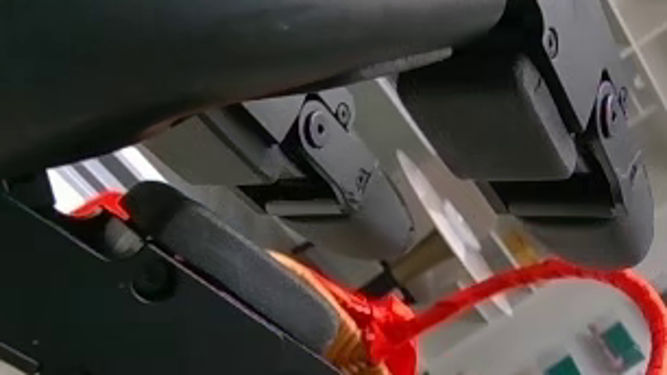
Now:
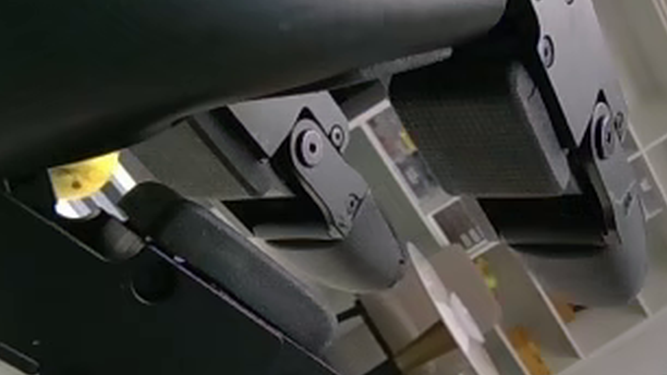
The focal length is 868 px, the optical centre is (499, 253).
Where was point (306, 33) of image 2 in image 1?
on the gripper
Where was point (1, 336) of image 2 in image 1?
on the gripper
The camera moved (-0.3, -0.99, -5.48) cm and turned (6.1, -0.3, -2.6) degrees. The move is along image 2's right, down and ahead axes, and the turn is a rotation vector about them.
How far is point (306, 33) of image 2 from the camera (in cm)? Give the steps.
Match in image 1: it moves with the camera, so can't triangulate
Estimated depth ≈ 6.9 cm
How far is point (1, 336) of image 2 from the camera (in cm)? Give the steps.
Match in image 1: it moves with the camera, so can't triangulate
Estimated depth ≈ 8.3 cm
